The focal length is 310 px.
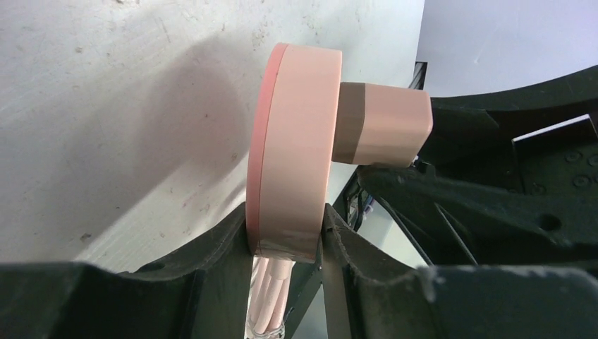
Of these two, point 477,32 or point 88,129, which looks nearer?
point 88,129

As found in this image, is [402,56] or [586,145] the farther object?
[402,56]

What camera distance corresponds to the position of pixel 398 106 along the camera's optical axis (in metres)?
0.139

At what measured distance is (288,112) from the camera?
109 millimetres

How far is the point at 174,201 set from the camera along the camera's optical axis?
168mm

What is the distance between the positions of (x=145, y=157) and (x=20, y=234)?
0.054 meters

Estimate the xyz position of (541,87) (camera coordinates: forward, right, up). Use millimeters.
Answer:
(164, 133, 46)

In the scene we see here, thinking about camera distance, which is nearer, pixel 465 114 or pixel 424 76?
pixel 465 114

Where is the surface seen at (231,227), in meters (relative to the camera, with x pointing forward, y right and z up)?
(0.107, -0.023, -0.019)

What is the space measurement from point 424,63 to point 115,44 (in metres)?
0.662

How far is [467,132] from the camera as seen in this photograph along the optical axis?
0.177m

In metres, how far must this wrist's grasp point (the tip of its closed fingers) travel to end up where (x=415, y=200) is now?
0.063

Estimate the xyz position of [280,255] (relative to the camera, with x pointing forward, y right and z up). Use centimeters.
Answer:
(13.4, -0.7, -3.6)

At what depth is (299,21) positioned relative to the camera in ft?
0.712

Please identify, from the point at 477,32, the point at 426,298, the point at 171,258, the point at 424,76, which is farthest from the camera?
the point at 424,76

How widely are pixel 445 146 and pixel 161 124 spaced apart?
6.50 inches

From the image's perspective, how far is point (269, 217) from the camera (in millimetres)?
117

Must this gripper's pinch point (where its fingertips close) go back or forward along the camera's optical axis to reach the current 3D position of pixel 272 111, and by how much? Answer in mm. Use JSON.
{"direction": "back", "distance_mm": 40}

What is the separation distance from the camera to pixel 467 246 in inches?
6.32

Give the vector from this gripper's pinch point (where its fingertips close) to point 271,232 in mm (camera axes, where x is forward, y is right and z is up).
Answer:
(-29, -5, -6)

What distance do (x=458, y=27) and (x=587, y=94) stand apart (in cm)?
51.1

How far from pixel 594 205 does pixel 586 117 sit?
0.213ft

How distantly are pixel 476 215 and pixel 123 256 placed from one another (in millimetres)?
171

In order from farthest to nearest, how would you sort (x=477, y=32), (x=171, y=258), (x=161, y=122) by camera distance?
1. (x=477, y=32)
2. (x=161, y=122)
3. (x=171, y=258)

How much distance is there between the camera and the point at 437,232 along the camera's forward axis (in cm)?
16.5

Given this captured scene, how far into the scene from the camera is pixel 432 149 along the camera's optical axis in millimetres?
196

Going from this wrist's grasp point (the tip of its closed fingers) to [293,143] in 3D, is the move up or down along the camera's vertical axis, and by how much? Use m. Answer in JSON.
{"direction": "up", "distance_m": 0.028}
